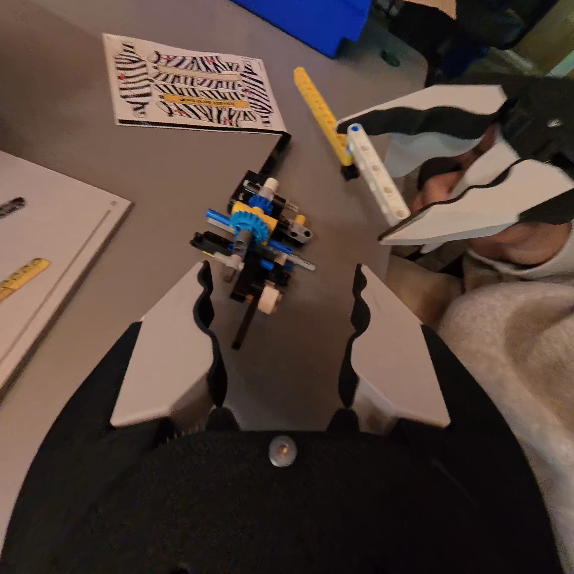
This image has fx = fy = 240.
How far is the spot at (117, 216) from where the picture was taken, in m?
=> 0.160 m
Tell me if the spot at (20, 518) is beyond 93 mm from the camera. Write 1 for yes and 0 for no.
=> 0
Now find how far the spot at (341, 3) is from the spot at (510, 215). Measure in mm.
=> 310 mm
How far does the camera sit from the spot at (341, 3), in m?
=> 0.260 m
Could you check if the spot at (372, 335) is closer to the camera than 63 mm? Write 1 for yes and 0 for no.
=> 0
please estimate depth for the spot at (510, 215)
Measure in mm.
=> 119 mm
